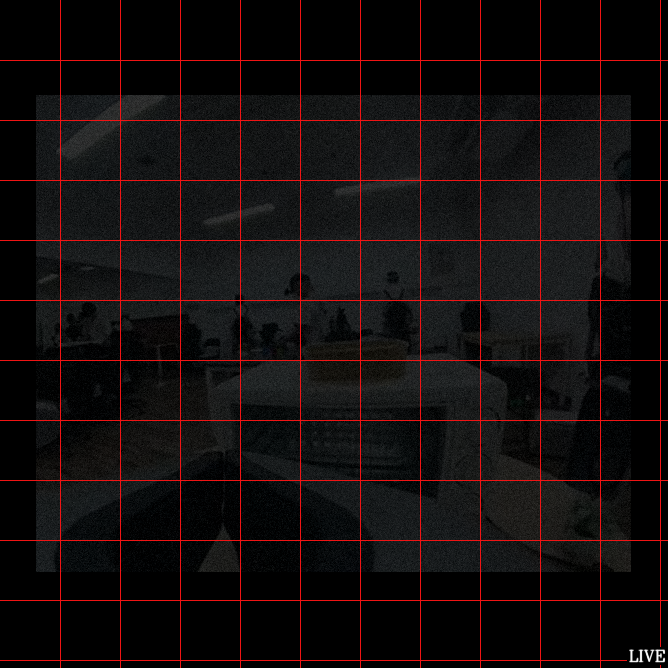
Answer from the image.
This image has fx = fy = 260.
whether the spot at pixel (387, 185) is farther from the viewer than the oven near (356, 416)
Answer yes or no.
Yes

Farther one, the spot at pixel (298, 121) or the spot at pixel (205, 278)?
The spot at pixel (205, 278)

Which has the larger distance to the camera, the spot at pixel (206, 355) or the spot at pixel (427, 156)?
The spot at pixel (206, 355)

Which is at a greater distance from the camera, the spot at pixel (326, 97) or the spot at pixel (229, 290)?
The spot at pixel (229, 290)

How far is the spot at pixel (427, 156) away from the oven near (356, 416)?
4.17 metres

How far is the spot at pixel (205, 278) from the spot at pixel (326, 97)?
3.90 metres

